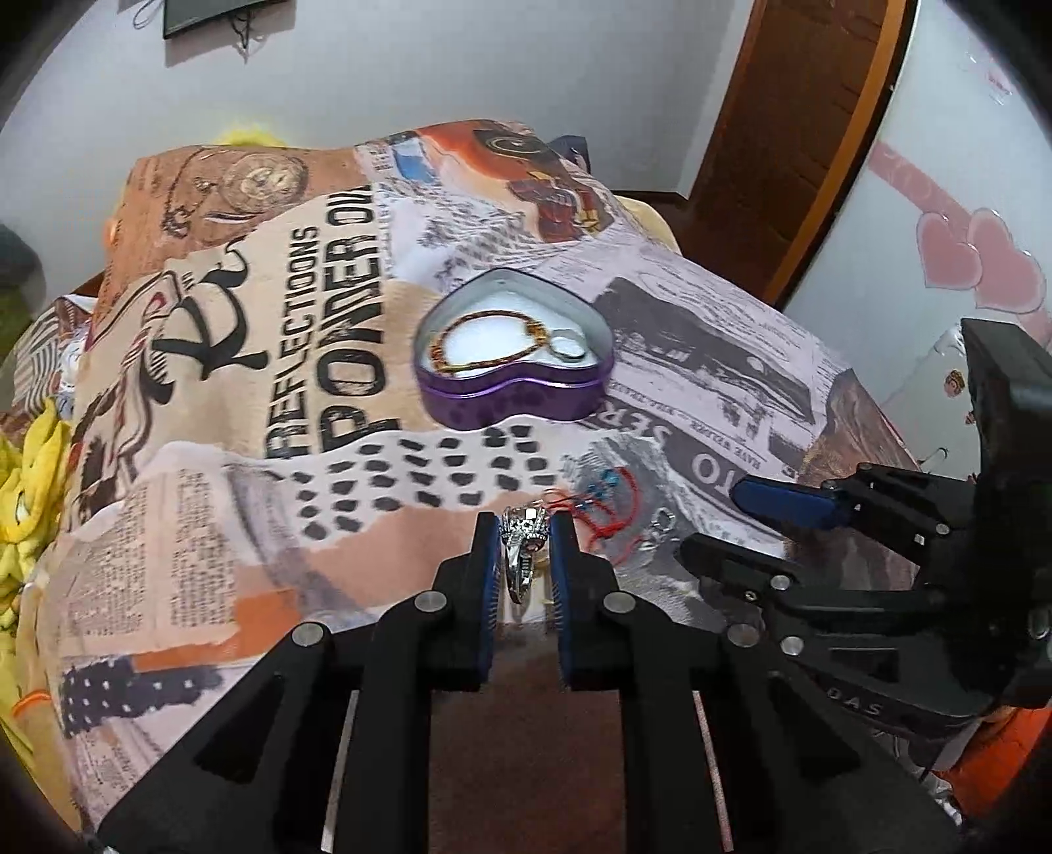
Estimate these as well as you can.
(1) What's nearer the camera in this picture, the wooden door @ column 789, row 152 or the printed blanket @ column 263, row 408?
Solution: the printed blanket
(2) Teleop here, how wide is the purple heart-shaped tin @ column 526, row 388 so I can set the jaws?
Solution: 9.9cm
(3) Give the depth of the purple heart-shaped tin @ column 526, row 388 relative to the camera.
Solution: 18.9cm
